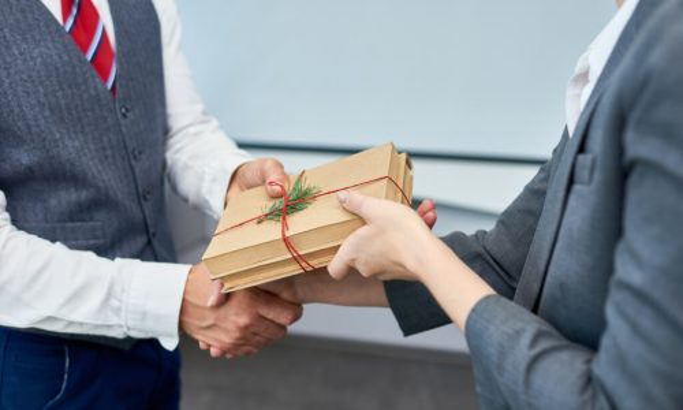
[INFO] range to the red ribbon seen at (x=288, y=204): 97.1 cm.
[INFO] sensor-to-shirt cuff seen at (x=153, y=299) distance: 104.7 cm.
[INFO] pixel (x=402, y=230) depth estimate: 84.1 cm.
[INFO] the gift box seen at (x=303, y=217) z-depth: 93.3 cm.
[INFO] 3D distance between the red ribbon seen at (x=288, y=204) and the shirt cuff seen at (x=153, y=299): 20.3 cm.
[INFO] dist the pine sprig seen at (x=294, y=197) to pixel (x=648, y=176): 40.4 cm.
